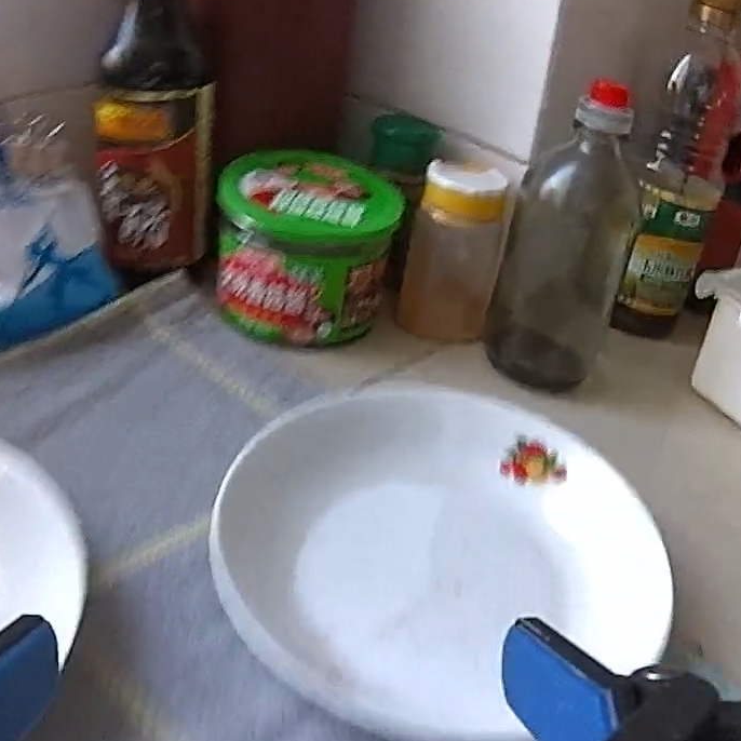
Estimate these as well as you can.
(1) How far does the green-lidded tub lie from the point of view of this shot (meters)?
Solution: 0.404m
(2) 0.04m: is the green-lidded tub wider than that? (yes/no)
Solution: yes
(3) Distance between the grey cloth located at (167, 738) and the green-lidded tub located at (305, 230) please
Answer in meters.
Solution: 0.257m
